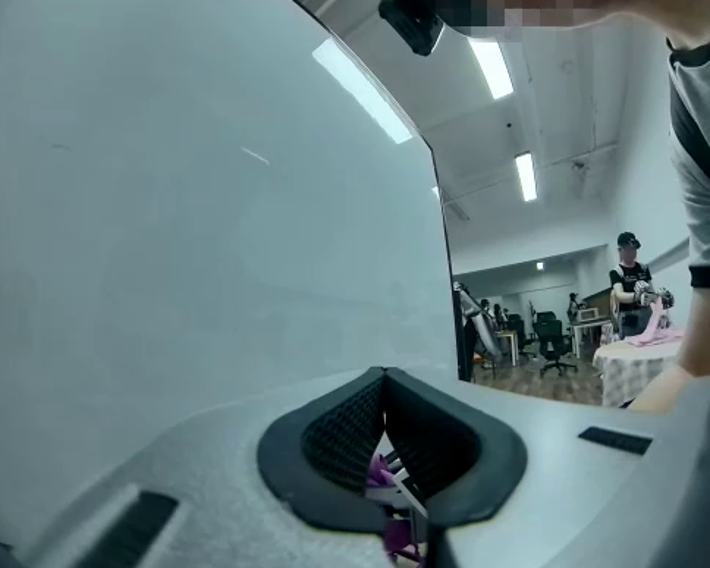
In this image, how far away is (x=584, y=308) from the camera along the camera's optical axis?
2937 mm

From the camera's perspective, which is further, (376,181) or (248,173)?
(376,181)

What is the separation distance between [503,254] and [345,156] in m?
4.716

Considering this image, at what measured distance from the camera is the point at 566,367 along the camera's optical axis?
260.4 centimetres

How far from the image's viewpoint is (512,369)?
321.9cm

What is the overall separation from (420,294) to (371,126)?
38.6 centimetres

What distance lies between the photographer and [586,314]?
9.495 feet

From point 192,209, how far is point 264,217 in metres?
0.073

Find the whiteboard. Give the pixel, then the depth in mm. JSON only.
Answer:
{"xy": [178, 212], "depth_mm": 161}

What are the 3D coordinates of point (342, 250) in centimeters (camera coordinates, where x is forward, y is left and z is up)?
(30.7, 1.8, 4.7)

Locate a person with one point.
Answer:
(630,284)

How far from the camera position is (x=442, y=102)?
6.328ft

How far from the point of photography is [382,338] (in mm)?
343

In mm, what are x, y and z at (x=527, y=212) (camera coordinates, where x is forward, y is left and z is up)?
(3492, -3444, 1386)

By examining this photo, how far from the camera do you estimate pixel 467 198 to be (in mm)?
3815

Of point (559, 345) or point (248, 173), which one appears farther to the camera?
point (559, 345)

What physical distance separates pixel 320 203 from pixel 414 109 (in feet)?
9.110

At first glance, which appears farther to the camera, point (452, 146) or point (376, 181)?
point (452, 146)

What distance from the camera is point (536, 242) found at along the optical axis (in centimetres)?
343.5
